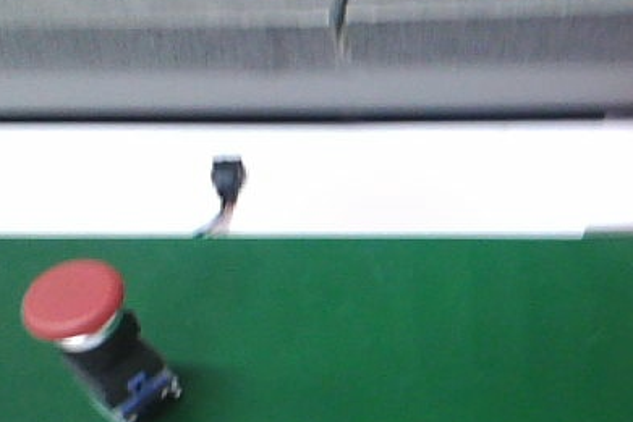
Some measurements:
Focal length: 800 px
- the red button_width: 0.038 m
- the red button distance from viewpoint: 0.301 m
